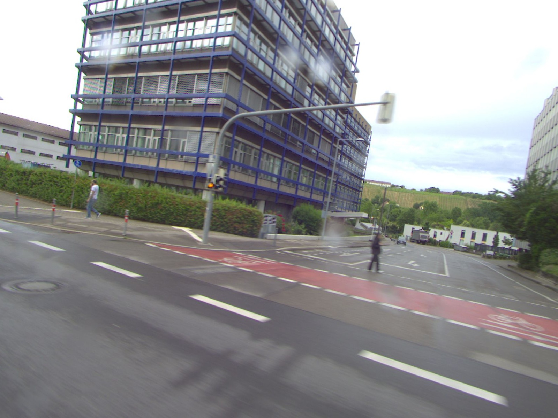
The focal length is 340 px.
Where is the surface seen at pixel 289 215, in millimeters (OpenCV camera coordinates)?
(899, 535, 30501)

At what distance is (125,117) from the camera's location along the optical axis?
27.7 meters

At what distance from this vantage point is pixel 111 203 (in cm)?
1975

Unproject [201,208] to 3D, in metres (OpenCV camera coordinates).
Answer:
(-4.23, -0.03, 18.70)

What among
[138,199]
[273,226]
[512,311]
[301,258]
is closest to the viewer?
[512,311]

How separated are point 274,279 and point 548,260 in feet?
80.1

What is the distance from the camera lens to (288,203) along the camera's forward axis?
111 ft

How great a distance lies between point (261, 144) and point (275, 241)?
1125 cm

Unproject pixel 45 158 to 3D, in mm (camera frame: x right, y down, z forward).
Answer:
(-54138, -11220, 80293)

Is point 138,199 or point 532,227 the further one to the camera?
point 532,227

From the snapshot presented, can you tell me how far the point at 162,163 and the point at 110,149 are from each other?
267 inches

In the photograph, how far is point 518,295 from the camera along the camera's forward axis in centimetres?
1362

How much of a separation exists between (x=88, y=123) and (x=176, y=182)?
11.4m

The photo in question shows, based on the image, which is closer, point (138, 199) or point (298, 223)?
point (138, 199)

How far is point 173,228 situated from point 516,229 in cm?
2868

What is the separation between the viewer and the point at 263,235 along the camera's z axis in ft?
68.5

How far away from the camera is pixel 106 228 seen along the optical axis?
1350 cm

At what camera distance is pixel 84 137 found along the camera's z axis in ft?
101

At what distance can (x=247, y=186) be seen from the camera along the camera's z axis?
26.9 m

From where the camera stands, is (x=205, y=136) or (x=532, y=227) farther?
(x=532, y=227)

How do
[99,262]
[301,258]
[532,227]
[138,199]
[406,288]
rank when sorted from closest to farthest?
[99,262], [406,288], [301,258], [138,199], [532,227]

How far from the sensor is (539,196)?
92.5 feet

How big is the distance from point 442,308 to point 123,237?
1028cm
